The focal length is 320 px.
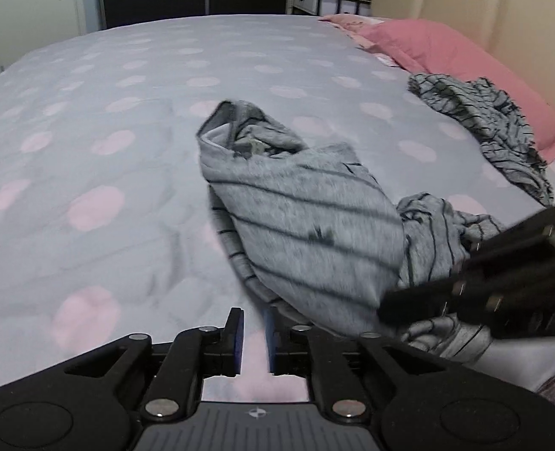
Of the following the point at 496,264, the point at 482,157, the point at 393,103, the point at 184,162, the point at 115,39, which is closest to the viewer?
the point at 496,264

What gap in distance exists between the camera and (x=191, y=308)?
10.75 inches

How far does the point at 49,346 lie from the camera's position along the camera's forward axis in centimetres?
22.3

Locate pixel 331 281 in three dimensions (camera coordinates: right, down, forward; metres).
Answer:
(0.031, 0.031, 0.178)

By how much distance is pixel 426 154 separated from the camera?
50.7 centimetres

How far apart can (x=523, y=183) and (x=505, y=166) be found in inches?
1.97

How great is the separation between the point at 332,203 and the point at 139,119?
443 millimetres

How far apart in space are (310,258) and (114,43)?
1.192 meters

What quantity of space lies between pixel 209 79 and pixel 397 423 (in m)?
0.709

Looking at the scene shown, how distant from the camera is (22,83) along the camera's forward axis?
0.702 meters

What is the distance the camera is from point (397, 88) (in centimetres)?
73.2

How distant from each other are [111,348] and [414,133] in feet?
1.990

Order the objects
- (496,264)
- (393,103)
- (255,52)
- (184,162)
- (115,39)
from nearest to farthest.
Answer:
(496,264) < (184,162) < (393,103) < (255,52) < (115,39)

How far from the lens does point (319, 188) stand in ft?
0.650

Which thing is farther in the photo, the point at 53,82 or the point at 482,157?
the point at 53,82

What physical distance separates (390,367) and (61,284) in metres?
0.319

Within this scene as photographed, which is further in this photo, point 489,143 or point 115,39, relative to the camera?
point 115,39

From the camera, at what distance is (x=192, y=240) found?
1.068 feet

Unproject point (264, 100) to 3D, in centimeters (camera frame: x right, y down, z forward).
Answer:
(-2.3, -23.9, 57.8)

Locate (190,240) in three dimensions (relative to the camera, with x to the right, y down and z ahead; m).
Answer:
(-0.090, 0.015, 0.325)

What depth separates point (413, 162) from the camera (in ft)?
1.572

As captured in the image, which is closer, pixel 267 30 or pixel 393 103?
pixel 393 103

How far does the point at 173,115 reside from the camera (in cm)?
51.1
